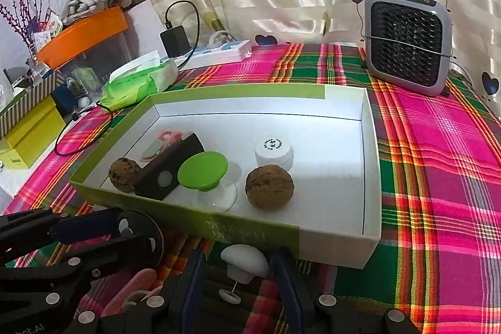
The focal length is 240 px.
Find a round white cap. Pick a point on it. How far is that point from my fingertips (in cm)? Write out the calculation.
Where the fingertips would meet: pixel (240, 262), depth: about 12.9 cm
Round white cap: pixel (274, 150), depth: about 16.1 cm
Forward = object depth - fingertip depth = 16.1 - 12.9 = 3.2 cm
Right of the fingertips: about 2.4 cm
Down from the fingertips: about -6.9 cm
Total distance = sqrt(forward^2 + right^2 + down^2) = sqrt(3.2^2 + 2.4^2 + (-6.9)^2) = 8.0 cm
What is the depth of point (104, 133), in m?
0.306
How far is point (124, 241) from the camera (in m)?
0.120
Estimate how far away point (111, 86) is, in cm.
35.2
